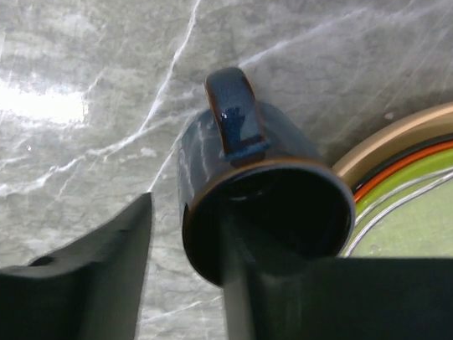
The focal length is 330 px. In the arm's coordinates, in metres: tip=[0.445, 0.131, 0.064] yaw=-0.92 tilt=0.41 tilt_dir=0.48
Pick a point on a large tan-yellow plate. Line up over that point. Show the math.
Large tan-yellow plate: at (436, 121)
Spot straight below the gripper: (182, 201)
Gap right in the image ≈ 0.131 m
Gap up in the image ≈ 0.026 m
Image right, in the arm's axes = (cos(yaw), sin(yaw)) = (cos(-0.92), sin(-0.92)) = (0.606, -0.796)
Image up, in the arm's axes = (-sin(yaw), cos(yaw)) = (0.796, 0.606)
Move = gap right * image right + gap up * image up = 0.131 * (0.606, -0.796) + 0.026 * (0.796, 0.606) = (0.100, -0.089) m
Goal = tip + move = (0.445, 0.131) + (0.100, -0.089) = (0.545, 0.042) m
Length of the move = sqrt(0.100^2 + (-0.089)^2) = 0.134 m
Lined up before the move (within 0.02 m)? 0.134 >= 0.02, so no
